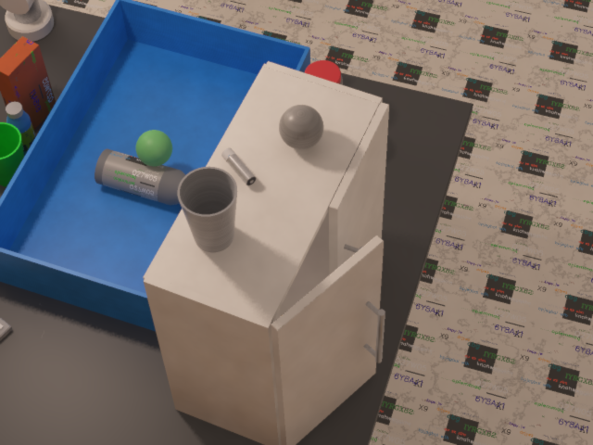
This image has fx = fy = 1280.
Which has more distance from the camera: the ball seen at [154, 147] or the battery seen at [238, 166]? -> ball
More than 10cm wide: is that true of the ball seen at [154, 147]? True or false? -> False.
